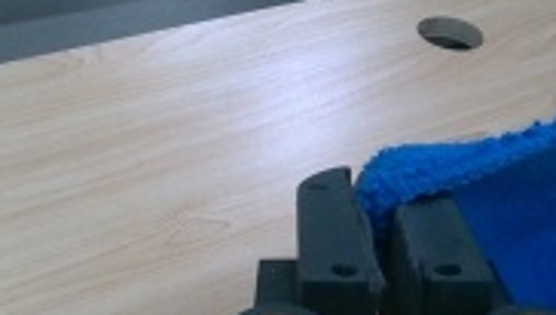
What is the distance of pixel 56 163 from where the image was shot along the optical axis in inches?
13.84

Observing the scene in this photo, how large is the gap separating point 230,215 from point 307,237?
0.243 meters

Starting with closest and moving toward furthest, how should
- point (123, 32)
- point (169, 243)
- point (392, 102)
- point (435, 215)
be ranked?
point (435, 215) → point (169, 243) → point (392, 102) → point (123, 32)

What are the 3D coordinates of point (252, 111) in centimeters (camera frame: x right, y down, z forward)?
(-1.5, -2.7, 39.9)

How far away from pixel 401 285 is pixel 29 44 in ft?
5.189

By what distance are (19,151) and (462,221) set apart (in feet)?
1.031

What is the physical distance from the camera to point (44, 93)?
0.400 meters

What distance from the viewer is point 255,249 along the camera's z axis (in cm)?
31.4

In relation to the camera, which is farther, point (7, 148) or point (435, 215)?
point (7, 148)

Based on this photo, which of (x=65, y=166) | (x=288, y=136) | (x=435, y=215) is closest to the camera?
(x=435, y=215)

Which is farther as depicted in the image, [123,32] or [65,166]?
[123,32]

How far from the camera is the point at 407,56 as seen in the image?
18.09 inches

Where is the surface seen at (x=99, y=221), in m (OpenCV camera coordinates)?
(-0.086, 0.031, 0.321)

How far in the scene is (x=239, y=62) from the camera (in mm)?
440

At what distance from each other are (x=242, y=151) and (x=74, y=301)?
127 millimetres

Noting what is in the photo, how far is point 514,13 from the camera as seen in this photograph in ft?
1.714

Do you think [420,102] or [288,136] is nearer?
[288,136]

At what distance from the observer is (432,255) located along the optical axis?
0.267ft

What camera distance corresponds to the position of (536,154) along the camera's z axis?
0.372 ft

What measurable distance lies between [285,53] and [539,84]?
17.3 centimetres

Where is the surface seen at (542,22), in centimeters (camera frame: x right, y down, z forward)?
(20.6, -10.4, 51.3)

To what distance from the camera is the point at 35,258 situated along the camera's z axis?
0.991ft

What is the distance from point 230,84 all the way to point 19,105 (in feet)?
0.409
